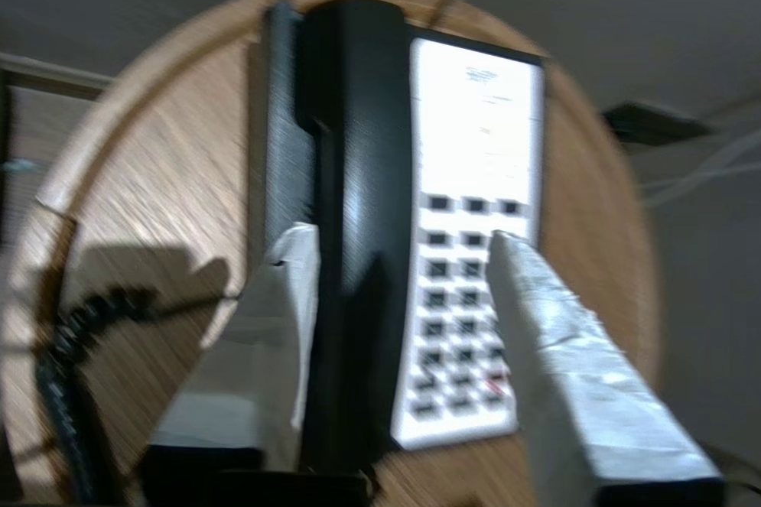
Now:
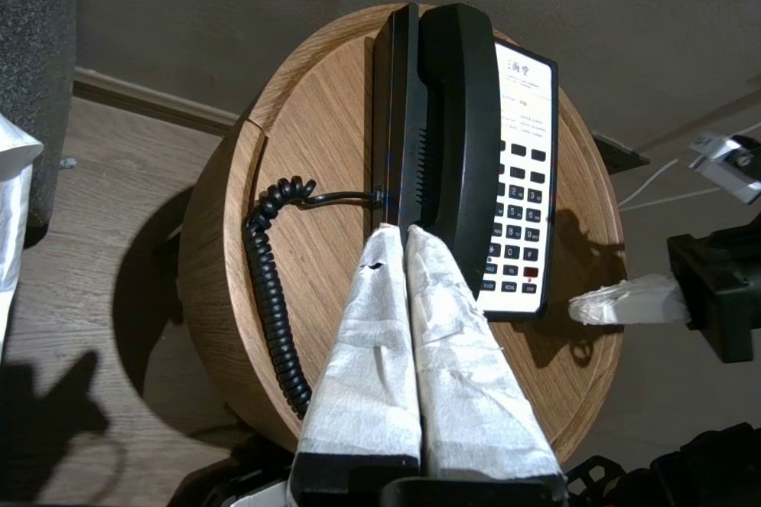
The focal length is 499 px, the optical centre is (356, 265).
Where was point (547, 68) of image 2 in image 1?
[531, 69]
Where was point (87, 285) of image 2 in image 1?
hidden
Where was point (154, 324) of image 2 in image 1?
hidden
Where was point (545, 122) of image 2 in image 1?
[520, 155]
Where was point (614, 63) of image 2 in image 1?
[662, 19]
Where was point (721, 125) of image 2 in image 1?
out of view
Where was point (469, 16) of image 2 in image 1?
[370, 13]
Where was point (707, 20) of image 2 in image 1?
out of view
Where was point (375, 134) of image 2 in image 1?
[250, 199]
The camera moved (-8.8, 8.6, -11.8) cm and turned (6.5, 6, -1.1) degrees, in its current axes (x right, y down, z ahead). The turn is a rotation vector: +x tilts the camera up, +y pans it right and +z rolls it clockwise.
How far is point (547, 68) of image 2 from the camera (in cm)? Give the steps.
Match in image 1: (531, 69)
Lens distortion: small
With the camera's turn undone = (531, 69) rotated by (-6.5, -6, 1.1) degrees = (472, 139)
Shift in x = 472 − 547 = -75 px
Pixels from centre = 472 − 356 = 116 px
Depth = (focal length × move right − pixels from centre × move ahead) / shift = (499 × (-8.8) − 116 × (-11.8)) / (-75) = (-4391.2 − (-1368.8)) / (-75) = -3022.4 / (-75) = 40.3 cm
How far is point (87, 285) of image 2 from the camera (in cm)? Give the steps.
Match in image 1: hidden, so can't triangulate
Depth ≈ 78.5 cm
